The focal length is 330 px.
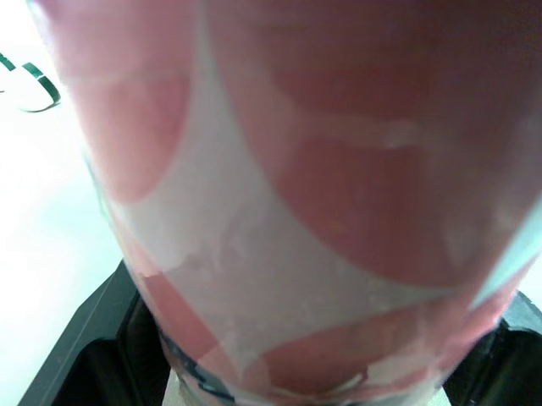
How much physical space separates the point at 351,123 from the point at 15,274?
0.12 metres

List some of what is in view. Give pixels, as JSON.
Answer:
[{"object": "pink tube", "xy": [295, 195]}]

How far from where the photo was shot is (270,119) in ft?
0.13

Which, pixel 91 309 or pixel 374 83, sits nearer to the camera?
pixel 374 83

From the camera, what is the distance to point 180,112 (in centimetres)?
4.0

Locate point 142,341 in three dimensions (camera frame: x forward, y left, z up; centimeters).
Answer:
(6.5, 2.6, -2.8)

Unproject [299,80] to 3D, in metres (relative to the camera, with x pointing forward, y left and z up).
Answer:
(0.037, -0.003, 0.013)

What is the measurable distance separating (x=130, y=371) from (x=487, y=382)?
69 millimetres

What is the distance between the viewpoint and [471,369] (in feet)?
0.21

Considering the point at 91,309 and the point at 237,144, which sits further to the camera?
the point at 91,309

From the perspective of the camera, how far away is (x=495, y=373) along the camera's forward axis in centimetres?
6.2

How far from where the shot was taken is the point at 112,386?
6.3cm

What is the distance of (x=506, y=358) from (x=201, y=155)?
0.07 m

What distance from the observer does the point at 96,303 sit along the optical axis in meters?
0.07

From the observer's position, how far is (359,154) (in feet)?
0.13

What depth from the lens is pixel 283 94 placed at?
3.7 centimetres
